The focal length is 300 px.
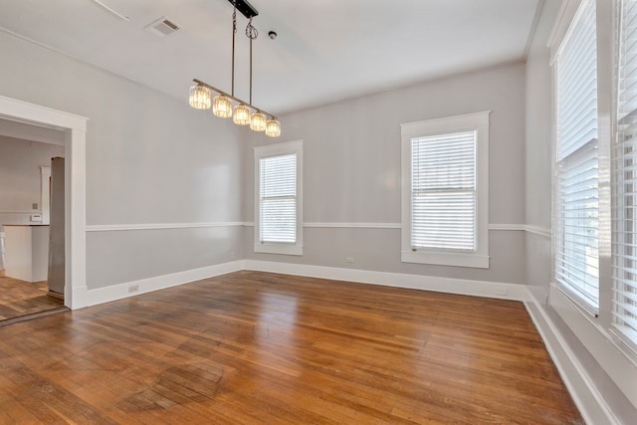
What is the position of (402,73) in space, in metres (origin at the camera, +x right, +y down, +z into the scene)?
(1.11, -1.84, 3.92)

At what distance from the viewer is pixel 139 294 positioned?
13.3ft

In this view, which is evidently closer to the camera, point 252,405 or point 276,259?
point 252,405

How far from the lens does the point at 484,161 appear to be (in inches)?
152

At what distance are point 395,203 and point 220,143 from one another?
10.7 feet

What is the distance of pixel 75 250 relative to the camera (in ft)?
11.2

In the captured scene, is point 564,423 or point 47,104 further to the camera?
point 47,104

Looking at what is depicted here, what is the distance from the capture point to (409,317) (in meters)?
3.12

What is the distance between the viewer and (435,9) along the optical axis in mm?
2697

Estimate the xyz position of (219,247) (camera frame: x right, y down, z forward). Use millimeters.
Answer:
(-1789, 629, 5355)

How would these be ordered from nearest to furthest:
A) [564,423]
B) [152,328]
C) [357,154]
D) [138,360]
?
1. [564,423]
2. [138,360]
3. [152,328]
4. [357,154]

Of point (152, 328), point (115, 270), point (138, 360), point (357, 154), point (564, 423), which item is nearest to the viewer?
point (564, 423)

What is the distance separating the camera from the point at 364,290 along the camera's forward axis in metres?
4.23

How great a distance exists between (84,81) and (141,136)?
33.6 inches

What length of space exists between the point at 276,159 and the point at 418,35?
317cm

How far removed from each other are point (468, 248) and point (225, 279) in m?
3.77

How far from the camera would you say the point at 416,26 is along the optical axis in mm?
2934

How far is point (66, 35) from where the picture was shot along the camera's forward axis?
301cm

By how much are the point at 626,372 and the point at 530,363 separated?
1.12 meters

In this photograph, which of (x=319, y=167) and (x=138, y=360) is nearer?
(x=138, y=360)

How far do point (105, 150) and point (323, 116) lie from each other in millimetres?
3178

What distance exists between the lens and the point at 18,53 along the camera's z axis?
304cm

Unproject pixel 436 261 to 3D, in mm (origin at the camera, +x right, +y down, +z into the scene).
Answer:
(1639, 678, 4121)
